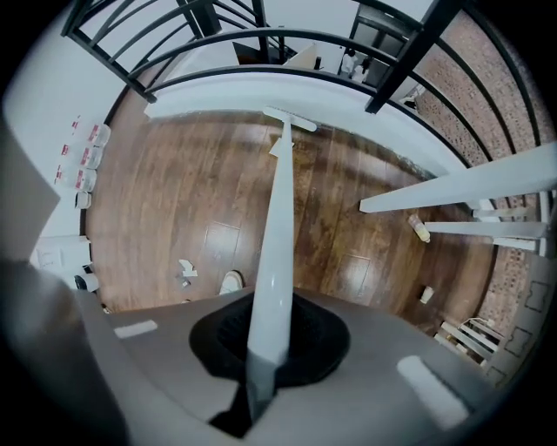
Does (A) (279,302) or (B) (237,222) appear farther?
(B) (237,222)

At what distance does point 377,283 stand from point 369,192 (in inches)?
19.23

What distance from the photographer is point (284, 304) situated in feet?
0.260

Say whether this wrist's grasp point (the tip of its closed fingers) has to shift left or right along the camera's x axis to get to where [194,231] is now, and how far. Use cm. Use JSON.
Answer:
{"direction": "left", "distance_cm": 41.8}

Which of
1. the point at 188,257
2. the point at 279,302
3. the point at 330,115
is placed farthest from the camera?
the point at 188,257

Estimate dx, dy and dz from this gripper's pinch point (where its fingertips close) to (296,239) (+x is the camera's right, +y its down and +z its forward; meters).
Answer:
(0.102, 0.037, 0.484)

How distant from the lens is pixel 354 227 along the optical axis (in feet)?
1.884

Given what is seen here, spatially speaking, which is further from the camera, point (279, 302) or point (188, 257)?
point (188, 257)

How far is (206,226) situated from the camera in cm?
61.8

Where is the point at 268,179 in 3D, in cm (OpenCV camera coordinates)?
(-3.3, -19.0, 60.0)

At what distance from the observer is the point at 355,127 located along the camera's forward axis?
546 millimetres

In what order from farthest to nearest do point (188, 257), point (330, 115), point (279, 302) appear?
point (188, 257), point (330, 115), point (279, 302)

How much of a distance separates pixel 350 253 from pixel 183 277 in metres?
0.912

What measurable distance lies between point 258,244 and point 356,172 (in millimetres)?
597

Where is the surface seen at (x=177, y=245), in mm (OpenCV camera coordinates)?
(-547, 144, 630)

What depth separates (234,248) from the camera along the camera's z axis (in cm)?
60.9

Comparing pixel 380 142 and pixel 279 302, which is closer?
pixel 279 302

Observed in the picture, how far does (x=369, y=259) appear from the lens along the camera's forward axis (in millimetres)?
567

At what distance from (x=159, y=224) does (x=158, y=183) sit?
0.837 ft

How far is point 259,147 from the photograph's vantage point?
1.979 feet

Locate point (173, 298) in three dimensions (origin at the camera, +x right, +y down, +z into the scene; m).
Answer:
(-0.650, 0.504, 0.636)

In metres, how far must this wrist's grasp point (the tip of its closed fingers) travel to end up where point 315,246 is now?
0.521

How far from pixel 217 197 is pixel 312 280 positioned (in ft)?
2.018

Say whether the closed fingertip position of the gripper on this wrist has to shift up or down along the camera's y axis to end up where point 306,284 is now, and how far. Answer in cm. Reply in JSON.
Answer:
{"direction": "down", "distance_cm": 26.1}

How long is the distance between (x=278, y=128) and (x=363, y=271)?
0.849 metres

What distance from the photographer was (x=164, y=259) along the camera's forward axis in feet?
2.093

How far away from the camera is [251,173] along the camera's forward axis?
605mm
